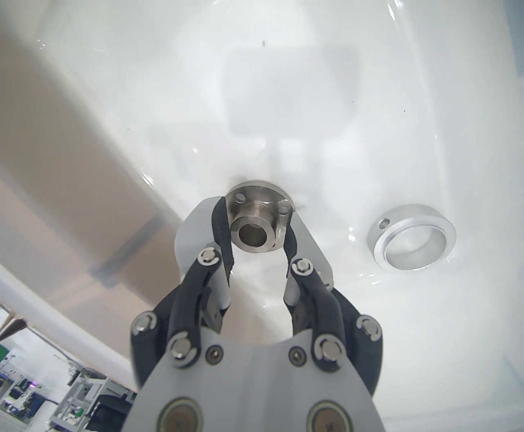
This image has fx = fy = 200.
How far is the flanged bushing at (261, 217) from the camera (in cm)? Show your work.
Physical span ≈ 4.9 cm
Endpoints: (256, 180), (266, 252)
Span in the image = √((266 - 256)² + (252 - 180)²) = 73 px
Distance from the camera = focal length × physical span / span in the image = 200 × 4.9 / 73 = 13.4 cm
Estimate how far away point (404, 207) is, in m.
0.122
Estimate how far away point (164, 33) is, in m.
0.097
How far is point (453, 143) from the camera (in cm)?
10.0
